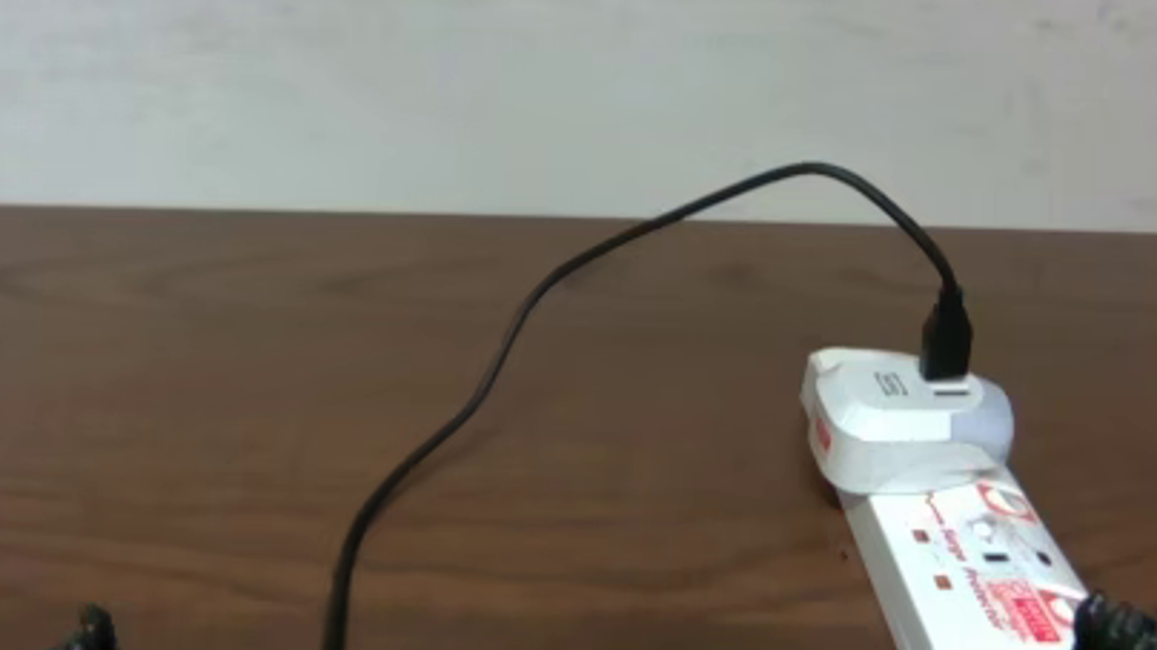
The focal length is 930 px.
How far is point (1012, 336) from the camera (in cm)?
49.5
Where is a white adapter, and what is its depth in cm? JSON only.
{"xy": [978, 585], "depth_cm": 30.2}
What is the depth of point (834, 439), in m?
0.34
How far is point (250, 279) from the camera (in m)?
0.54
